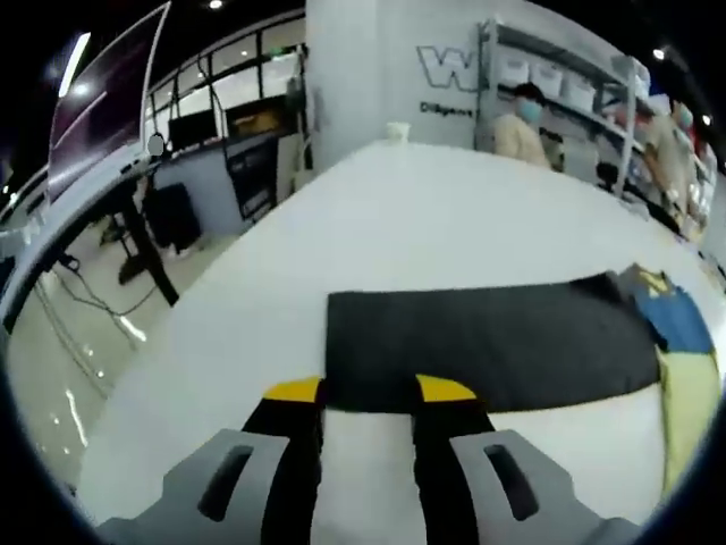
> 6 cm — is the spot at pixel (410, 437) closer than that to the camera? Answer yes or no.
No.
> depth of the cup at (397, 131)
Use a full sentence.
From the lens, the cup at (397, 131) is about 65.2 cm away.
> What's the depth to the white table at (454, 216)? Use a full sentence.
The camera is separated from the white table at (454, 216) by 29.1 cm.
